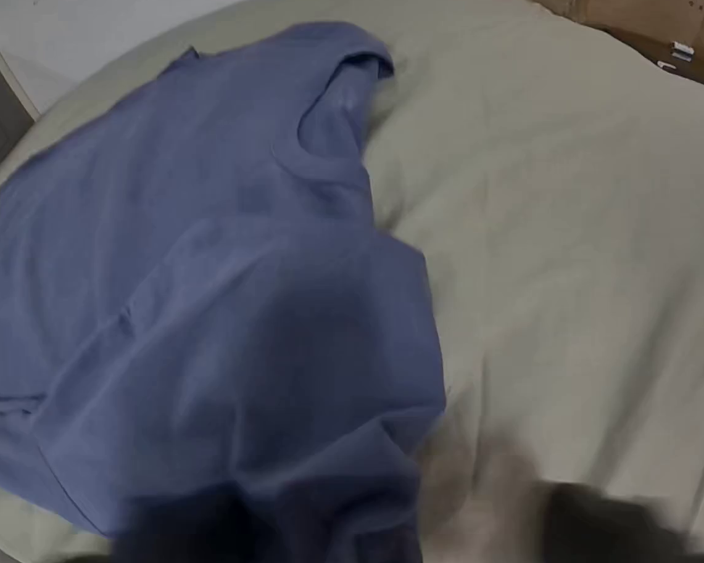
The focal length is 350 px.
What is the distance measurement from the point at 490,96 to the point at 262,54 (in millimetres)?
239

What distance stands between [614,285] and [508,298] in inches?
2.16

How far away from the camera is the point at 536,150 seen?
7.47 inches

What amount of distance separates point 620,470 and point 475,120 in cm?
21.8

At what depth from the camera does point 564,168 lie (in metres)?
0.18

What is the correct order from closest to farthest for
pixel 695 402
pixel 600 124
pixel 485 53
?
pixel 695 402
pixel 600 124
pixel 485 53

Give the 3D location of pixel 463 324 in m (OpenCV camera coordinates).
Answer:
(0.045, 0.017, 0.136)

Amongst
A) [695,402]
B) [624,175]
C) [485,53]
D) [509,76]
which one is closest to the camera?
[695,402]

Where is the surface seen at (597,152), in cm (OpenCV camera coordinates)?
(15.5, -9.2, 18.4)

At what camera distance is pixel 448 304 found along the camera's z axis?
142mm

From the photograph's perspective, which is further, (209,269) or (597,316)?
(209,269)

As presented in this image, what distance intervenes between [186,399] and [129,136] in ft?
0.94

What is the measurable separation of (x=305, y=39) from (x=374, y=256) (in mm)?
327

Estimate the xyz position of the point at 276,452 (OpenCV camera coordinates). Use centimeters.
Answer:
(-2.8, 5.9, 11.2)

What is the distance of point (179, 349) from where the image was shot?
0.447ft

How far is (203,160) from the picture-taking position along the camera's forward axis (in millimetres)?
228

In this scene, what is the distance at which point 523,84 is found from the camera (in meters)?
0.24

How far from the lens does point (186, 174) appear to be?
22.5cm

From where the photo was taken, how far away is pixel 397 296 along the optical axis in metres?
0.14

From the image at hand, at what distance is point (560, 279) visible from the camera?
0.14 m

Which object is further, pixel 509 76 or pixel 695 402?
pixel 509 76

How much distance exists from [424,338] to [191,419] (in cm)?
9.7

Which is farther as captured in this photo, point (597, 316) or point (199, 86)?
point (199, 86)
